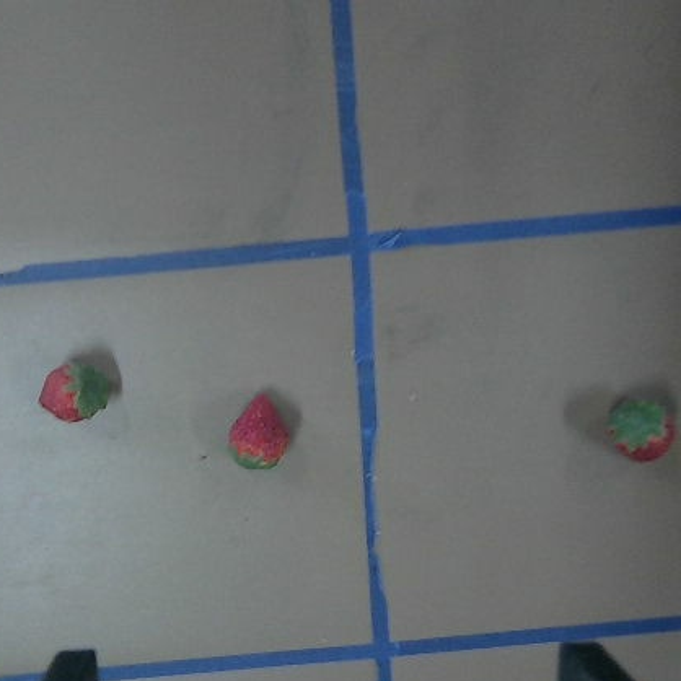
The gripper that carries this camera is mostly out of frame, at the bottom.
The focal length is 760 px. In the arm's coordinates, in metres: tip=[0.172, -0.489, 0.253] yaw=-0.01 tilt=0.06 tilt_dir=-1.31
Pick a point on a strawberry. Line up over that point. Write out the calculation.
Strawberry: pixel (258, 439)
Spot straight below the gripper: (285, 423)
Offset right in the image ~ -0.015 m
Offset up in the image ~ -0.004 m
Image right, in the arm's axes = (cos(yaw), sin(yaw)) = (cos(-0.01), sin(-0.01)) = (1.000, -0.010)
Image up, in the arm's axes = (-sin(yaw), cos(yaw)) = (0.010, 1.000)
Move = offset right * image right + offset up * image up = -0.015 * (1.000, -0.010) + (-0.004) * (0.010, 1.000) = (-0.015, -0.004) m
New position = tip + move = (0.172, -0.489) + (-0.015, -0.004) = (0.157, -0.493) m
Distance to move = sqrt((-0.015)**2 + (-0.004)**2) = 0.016 m
Lined up to begin with (within 0.02 m)? 0.016 < 0.02, so yes
